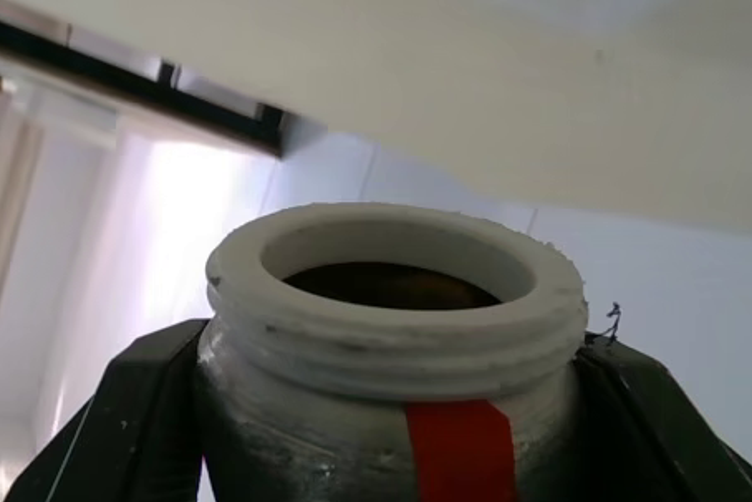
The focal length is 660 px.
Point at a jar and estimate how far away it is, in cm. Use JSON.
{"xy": [388, 391], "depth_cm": 6.4}
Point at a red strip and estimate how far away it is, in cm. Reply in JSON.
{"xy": [462, 441], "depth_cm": 6.4}
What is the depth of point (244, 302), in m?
0.067
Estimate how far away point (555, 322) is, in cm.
6.7
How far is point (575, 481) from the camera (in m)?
0.075
